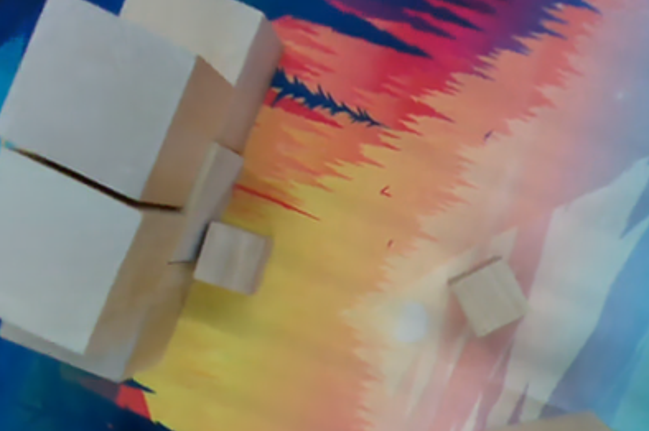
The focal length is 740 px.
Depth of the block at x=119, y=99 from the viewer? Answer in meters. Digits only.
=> 0.275
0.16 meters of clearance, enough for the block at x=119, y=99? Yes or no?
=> yes
